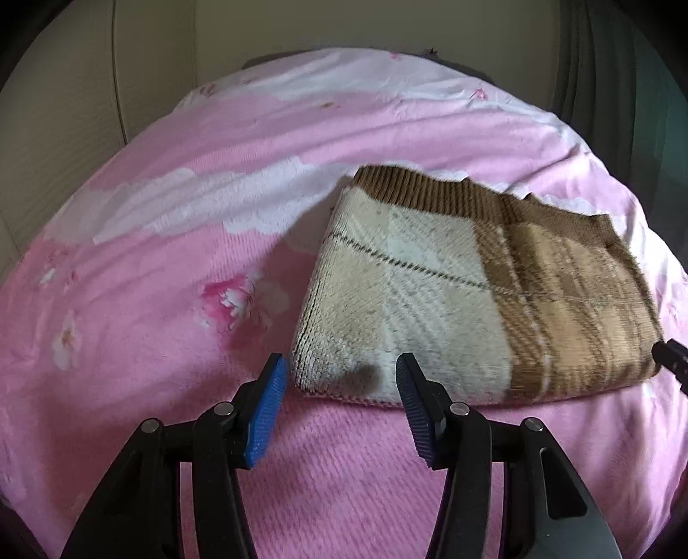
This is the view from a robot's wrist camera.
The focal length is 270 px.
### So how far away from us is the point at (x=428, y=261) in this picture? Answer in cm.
~18.5 cm.

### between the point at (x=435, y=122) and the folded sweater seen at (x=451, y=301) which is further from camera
The point at (x=435, y=122).

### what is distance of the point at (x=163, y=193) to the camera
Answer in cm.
~27.6 cm.

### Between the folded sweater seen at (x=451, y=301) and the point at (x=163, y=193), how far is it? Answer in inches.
~14.0 in.

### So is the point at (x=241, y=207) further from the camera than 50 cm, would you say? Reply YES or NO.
NO.

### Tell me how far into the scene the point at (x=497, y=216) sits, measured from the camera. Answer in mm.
~219 mm.

